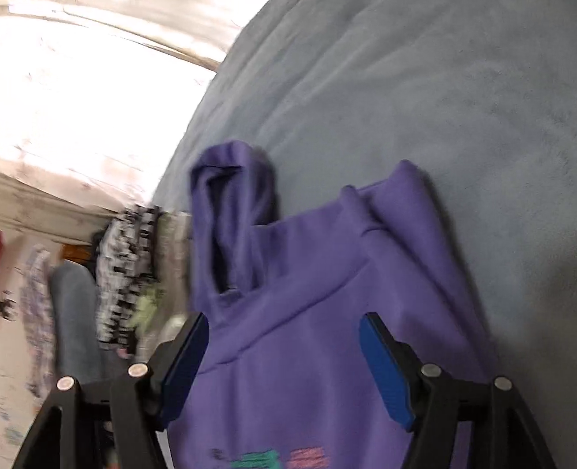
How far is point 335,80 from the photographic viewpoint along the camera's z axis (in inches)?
11.69

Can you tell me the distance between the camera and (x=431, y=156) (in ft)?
0.577

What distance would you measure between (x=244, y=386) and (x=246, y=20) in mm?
1149

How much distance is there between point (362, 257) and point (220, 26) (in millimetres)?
1088

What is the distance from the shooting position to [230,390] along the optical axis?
262mm

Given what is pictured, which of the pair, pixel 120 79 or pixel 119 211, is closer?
pixel 120 79

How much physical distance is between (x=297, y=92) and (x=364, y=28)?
0.461ft

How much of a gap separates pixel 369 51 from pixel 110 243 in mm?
636

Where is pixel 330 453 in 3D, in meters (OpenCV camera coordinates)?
(0.031, 0.156, 0.145)

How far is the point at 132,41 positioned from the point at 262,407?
4.033 ft

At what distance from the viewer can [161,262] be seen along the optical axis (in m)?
0.474

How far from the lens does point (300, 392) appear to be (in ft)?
0.629

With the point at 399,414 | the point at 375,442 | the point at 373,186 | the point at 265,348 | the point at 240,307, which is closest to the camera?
the point at 399,414

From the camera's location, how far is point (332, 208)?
23.5cm

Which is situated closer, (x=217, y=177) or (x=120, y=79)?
(x=217, y=177)

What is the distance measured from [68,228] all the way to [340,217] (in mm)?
1725

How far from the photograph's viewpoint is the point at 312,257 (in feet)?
0.767

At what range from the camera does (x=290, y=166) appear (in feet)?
1.052

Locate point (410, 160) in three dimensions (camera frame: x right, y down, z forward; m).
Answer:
(0.095, -0.058, 0.190)

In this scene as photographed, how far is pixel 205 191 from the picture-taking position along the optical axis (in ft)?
1.374

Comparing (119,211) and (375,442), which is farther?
(119,211)

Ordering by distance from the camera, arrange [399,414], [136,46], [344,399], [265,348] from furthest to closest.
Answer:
[136,46], [265,348], [344,399], [399,414]

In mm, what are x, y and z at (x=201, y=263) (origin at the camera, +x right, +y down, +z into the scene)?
(-140, 46, 419)
